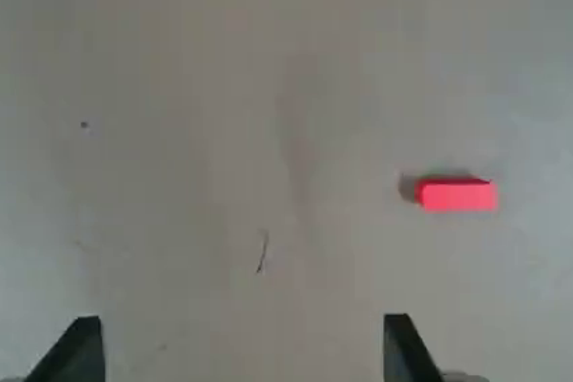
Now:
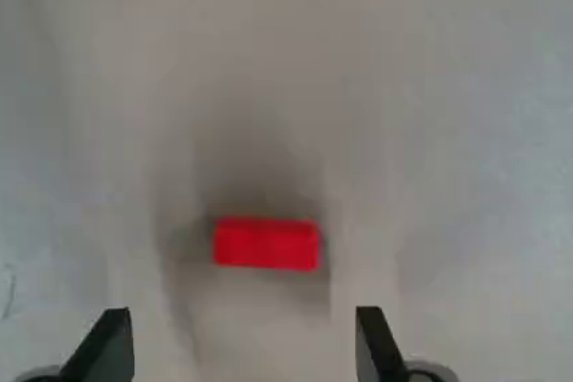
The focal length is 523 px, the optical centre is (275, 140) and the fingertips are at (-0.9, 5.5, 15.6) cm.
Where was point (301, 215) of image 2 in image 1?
[478, 174]
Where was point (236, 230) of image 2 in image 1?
[433, 188]
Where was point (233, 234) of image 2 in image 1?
[431, 191]
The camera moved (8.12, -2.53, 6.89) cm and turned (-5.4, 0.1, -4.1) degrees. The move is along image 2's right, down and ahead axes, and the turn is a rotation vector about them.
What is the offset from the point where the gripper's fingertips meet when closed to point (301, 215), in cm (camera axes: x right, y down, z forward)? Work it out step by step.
Same point in image 1: (478, 174)
Lens distortion: small
Corrected for the turn = (478, 174) rotated by (5.4, -0.1, 4.1) degrees = (475, 139)
Disparity in x = 475 - 301 = 174 px
Pixels from centre = 475 - 275 = 200 px
Depth = (focal length · move right - pixels from centre · move ahead) / disparity = (523 · 8.12 - 200 · 6.89) / 174 = (4246.76 - 1378) / 174 = 2868.76 / 174 = 16.5 cm
Right of the camera = (x - centre x) · depth / focal length = (301 - 275) · 16.5 / 523 = 0.8 cm
Down from the camera = (y - centre y) · depth / focal length = (215 - 140) · 16.5 / 523 = 2.4 cm
From the fingertips = (right, down, depth) - fingertips = (0.8, 2.4, 16.5) - (-0.9, 5.5, 15.6) = (1.7, -3.1, 0.9) cm
Between the fingers? no
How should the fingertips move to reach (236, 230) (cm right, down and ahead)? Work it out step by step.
Same point in image 1: (433, 188)
Lens distortion: small
Corrected for the turn = (433, 188) rotated by (5.4, -0.1, 4.1) degrees = (429, 150)
Disparity in x = 429 - 236 = 193 px
Pixels from centre = 429 - 275 = 154 px
Depth = (focal length · move right - pixels from centre · move ahead) / disparity = (523 · 8.12 - 154 · 6.89) / 193 = (4246.76 - 1061.06) / 193 = 3185.7 / 193 = 16.5 cm
Right of the camera = (x - centre x) · depth / focal length = (236 - 275) · 16.5 / 523 = -1.2 cm
Down from the camera = (y - centre y) · depth / focal length = (230 - 140) · 16.5 / 523 = 2.8 cm
From the fingertips = (right, down, depth) - fingertips = (-1.2, 2.8, 16.5) - (-0.9, 5.5, 15.6) = (-0.3, -2.7, 0.9) cm
Between the fingers? no
